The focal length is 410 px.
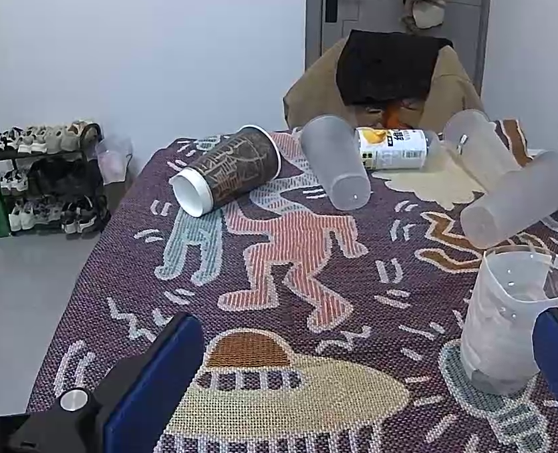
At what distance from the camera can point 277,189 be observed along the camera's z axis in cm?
59.0

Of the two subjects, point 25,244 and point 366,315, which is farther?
point 25,244

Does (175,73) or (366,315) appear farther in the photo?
(175,73)

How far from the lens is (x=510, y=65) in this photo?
152.3cm

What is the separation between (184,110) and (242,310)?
1.686 metres

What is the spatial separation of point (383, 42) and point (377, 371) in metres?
1.052

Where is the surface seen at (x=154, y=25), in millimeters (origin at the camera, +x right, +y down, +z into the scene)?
(-609, -888, 1667)

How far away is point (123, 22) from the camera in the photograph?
164.5 cm

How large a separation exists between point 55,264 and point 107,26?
3.669 ft

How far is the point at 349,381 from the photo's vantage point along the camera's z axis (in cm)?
29.7

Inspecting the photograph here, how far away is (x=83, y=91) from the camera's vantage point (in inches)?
70.57

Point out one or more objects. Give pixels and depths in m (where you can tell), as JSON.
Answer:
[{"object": "bottle", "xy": [393, 149], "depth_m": 0.593}, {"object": "smaller clear cup", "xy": [337, 172]}, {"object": "brown paper cup", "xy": [226, 178], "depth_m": 0.520}]

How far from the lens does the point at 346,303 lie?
0.377 m

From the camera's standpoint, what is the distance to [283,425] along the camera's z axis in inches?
10.57

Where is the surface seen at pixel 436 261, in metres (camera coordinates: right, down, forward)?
(0.167, 0.039, 0.417)

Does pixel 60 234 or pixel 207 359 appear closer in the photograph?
pixel 207 359

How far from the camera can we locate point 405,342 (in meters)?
0.320

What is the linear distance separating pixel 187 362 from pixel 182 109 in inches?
75.59
